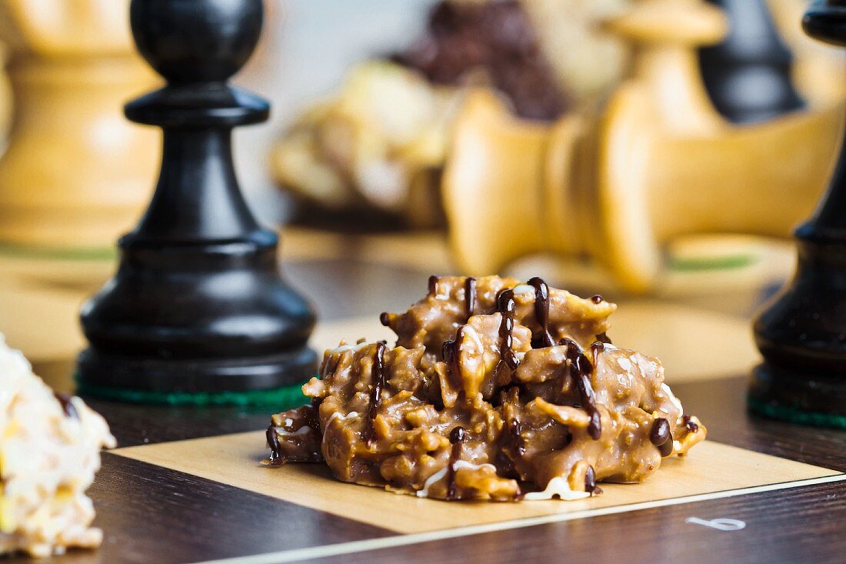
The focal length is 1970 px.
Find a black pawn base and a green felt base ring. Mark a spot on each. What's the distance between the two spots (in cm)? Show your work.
Black pawn base: pixel (196, 379), depth: about 24.5 cm
Green felt base ring: pixel (201, 398), depth: about 24.5 cm
Gap across the image: about 0.2 cm
Depth gap = 24.5 - 24.5 = 0.0 cm
Total distance = sqrt(gap across the image^2 + depth gap^2) = sqrt(0.2^2 + 0.0^2) = 0.2 cm
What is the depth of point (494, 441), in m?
0.20
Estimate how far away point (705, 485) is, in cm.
20.3
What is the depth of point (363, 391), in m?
0.20
